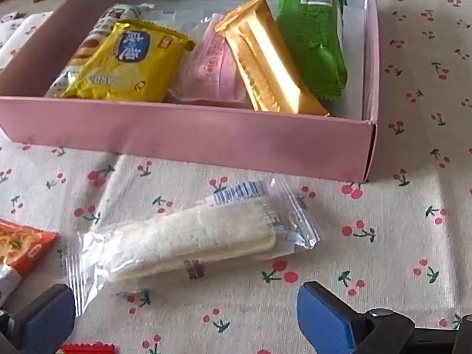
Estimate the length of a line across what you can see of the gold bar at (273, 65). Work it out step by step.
Actual span ≈ 3.2 cm
Opposite edges: (243, 83), (290, 56)
Span in pixels = sqrt((290 - 243)^2 + (83 - 56)^2) = 54 px
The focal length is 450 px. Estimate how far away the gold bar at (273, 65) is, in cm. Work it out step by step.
Depth = focal length * actual span / span in pixels = 450 * 3.2 / 54 = 26.7 cm
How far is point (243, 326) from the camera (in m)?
0.193
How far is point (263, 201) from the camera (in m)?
0.218
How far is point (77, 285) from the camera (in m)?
0.221
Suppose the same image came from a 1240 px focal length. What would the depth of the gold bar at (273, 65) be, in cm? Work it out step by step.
Depth = focal length * actual span / span in pixels = 1240 * 3.2 / 54 = 73.5 cm
